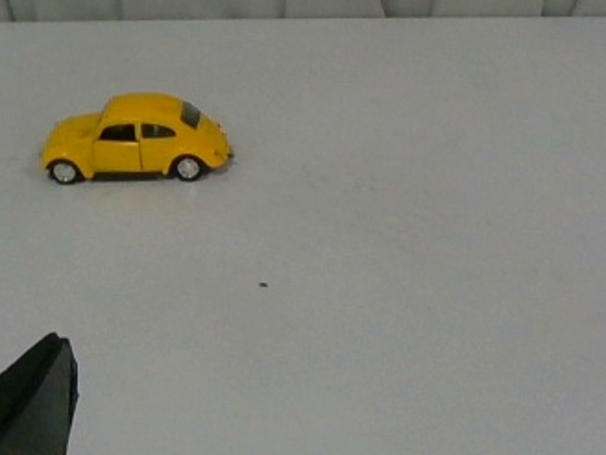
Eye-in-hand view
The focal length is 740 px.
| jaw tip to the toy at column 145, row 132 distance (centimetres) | 37.4 |
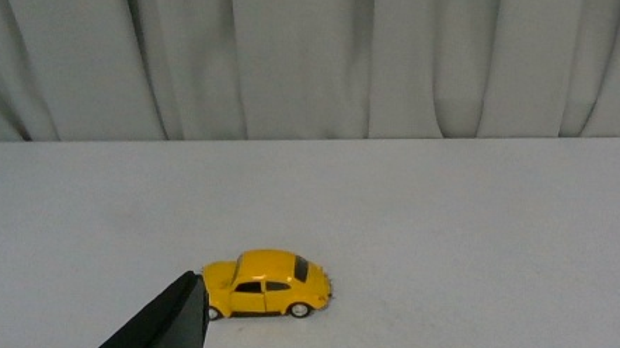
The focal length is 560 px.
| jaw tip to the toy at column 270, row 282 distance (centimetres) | 31.2 |
